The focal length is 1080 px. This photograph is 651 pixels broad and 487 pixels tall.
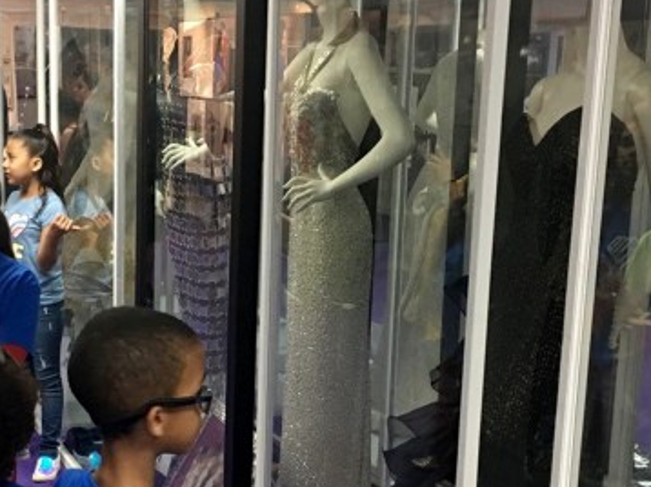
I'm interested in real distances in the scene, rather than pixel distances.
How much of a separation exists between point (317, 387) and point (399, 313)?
275mm

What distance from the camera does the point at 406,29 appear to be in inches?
102

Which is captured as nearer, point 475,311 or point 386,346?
point 475,311

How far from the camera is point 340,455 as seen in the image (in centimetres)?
270

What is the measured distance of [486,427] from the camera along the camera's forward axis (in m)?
2.05

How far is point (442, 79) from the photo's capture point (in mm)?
2424

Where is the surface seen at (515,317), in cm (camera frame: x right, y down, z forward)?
(34, 14, 201)

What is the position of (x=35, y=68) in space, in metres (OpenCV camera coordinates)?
(-1.25, -0.76, 4.62)

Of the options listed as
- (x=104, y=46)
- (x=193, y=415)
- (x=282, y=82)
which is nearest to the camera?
(x=193, y=415)

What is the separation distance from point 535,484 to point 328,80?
104 centimetres

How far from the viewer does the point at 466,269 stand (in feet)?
7.48

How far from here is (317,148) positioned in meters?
2.58

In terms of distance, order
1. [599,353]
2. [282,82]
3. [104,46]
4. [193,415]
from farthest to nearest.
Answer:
[104,46], [282,82], [599,353], [193,415]

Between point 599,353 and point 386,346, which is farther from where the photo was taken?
point 386,346

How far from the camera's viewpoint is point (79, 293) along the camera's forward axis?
413 centimetres

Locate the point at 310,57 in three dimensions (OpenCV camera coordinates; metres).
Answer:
(-0.04, -0.44, 2.60)

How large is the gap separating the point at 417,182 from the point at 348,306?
359 millimetres

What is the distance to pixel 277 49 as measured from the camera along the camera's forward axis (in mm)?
2499

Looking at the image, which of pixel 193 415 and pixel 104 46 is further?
pixel 104 46

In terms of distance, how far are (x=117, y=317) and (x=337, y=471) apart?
4.58 ft

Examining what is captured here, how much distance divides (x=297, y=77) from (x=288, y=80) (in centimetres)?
2

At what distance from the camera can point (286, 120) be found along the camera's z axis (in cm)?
258

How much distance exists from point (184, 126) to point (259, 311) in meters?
0.66
